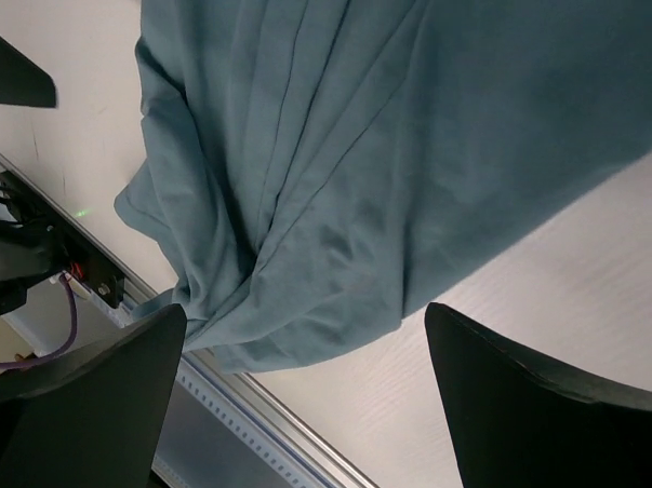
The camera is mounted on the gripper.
Operator: If the end effector travels 20 cm straight along where it's pointed, does it stop short of the blue cloth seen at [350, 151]? Answer in JSON.
Robot: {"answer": false}
Operator: Lateral shift needed to align the end effector with the blue cloth in centimetres? Answer in JSON. Use signs: + is left.
Robot: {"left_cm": -2.4}
